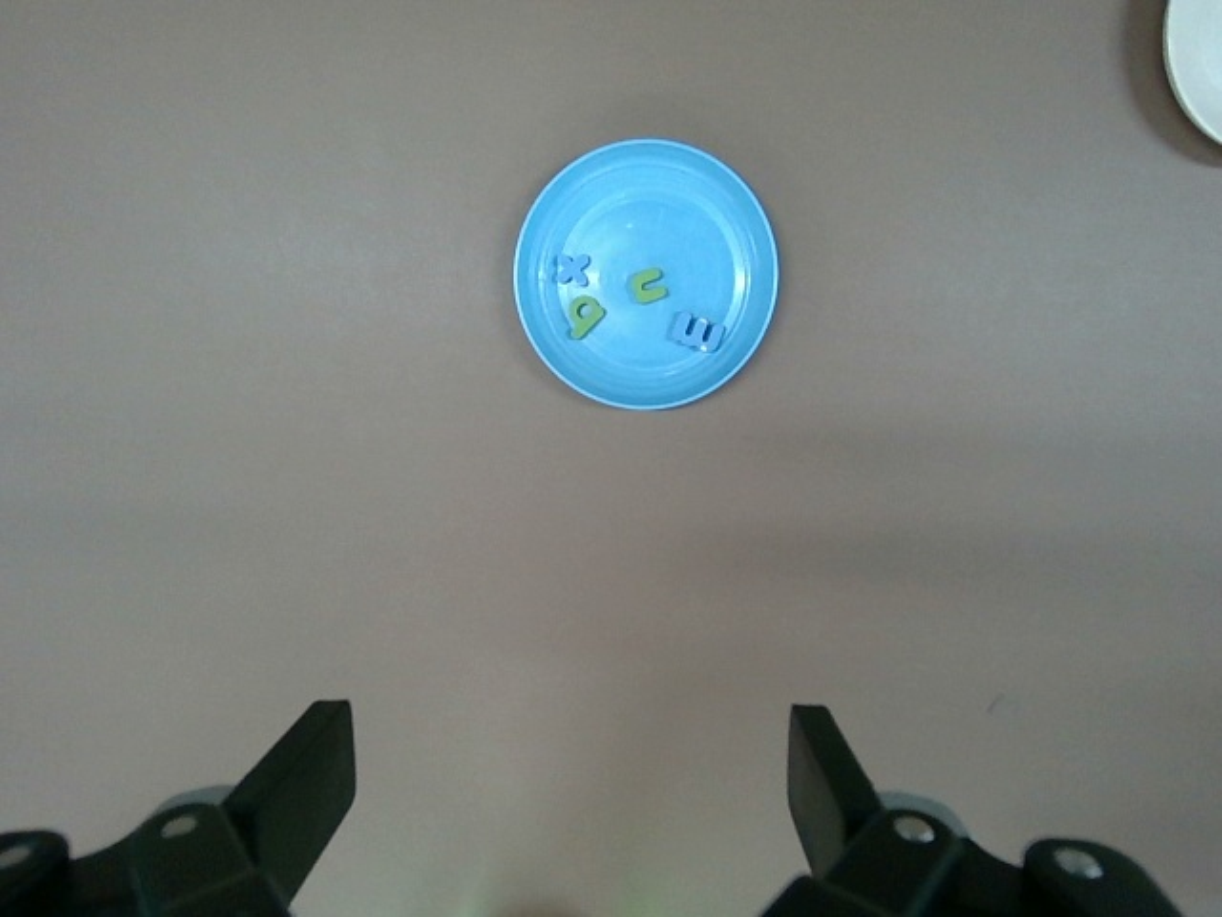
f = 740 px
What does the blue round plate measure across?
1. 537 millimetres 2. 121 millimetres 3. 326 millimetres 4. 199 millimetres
4

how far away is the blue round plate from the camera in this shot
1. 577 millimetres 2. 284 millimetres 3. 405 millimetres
1

